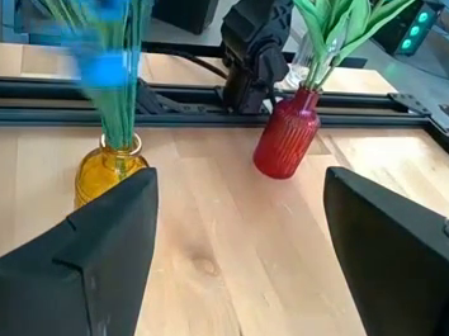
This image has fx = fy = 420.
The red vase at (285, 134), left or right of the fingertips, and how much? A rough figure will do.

0.09 meters to the right

